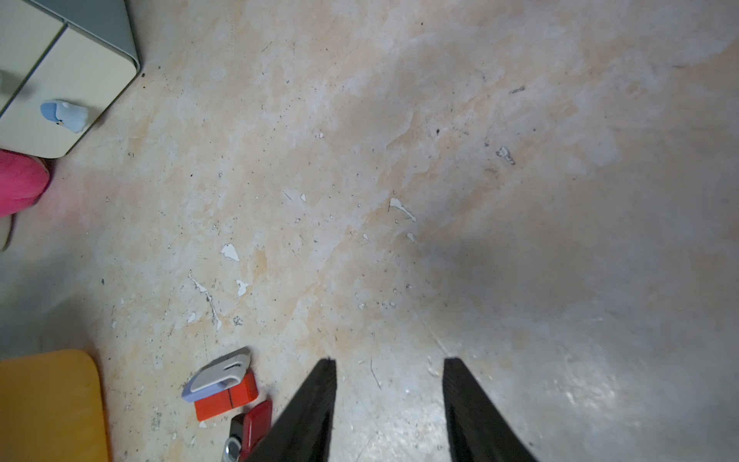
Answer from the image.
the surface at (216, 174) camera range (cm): 22.0
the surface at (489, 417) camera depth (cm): 6.6
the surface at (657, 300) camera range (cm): 11.2
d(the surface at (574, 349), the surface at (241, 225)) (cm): 22.1
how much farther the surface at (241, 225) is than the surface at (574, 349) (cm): 8.3
